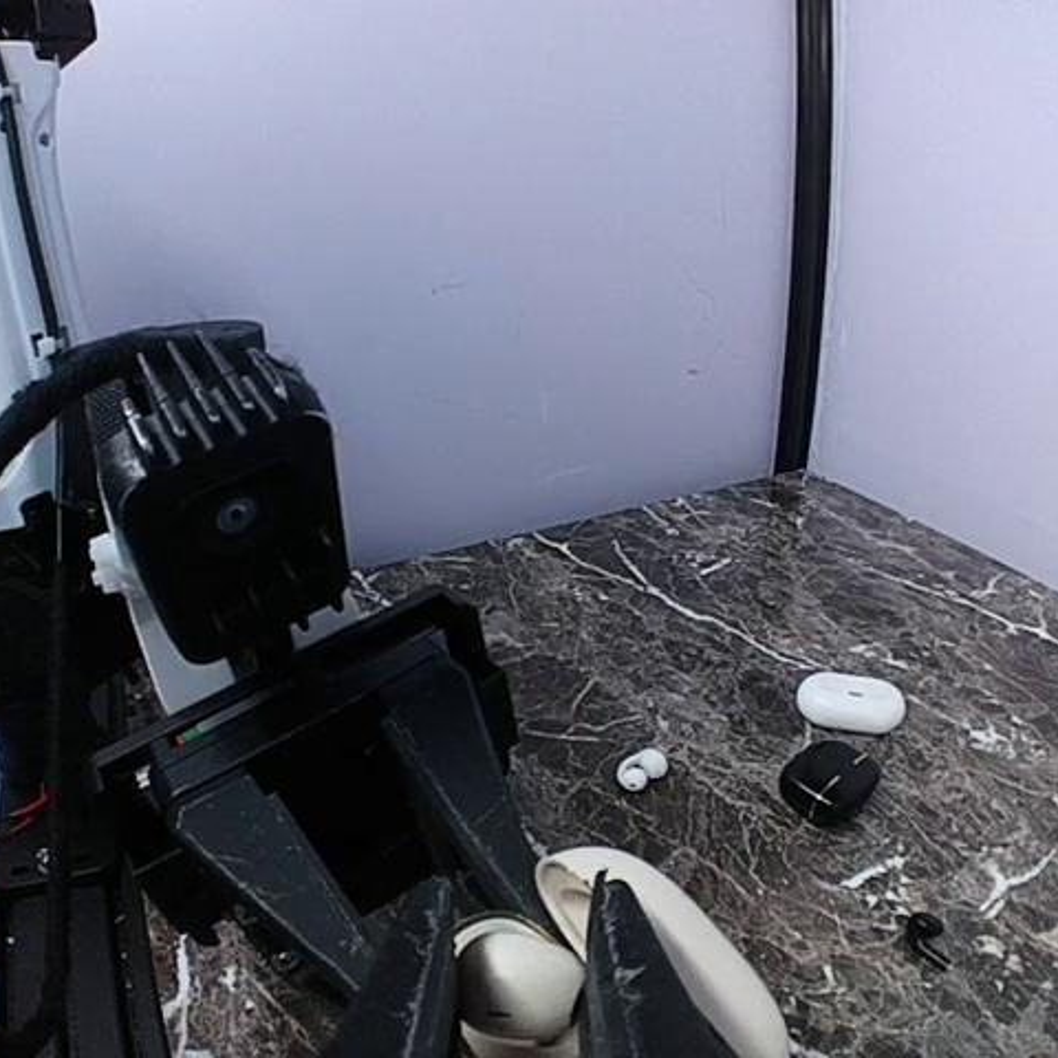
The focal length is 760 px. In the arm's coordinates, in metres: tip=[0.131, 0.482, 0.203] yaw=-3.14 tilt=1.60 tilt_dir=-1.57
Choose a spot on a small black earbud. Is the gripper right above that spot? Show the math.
Small black earbud: at (922, 926)
Spot straight below the gripper: (518, 971)
Offset right in the picture ≈ 0.177 m
Offset up in the picture ≈ 0.112 m
Picture right, in the arm's axes = (cos(yaw), sin(yaw)) = (cos(-3.14), sin(-3.14)) = (-1.000, -0.002)
Picture up, in the arm's axes = (-sin(yaw), cos(yaw)) = (0.002, -1.000)
Move = offset right · picture right + offset up · picture up = 0.177 · (-1.000, -0.002) + 0.112 · (0.002, -1.000) = (-0.177, -0.112) m
New position = tip + move = (0.131, 0.482) + (-0.177, -0.112) = (-0.046, 0.370) m
Length of the move = √((-0.177)² + (-0.112)²) = 0.209 m
Lined up (within 0.02 m)? 0.209 ≥ 0.02, so no
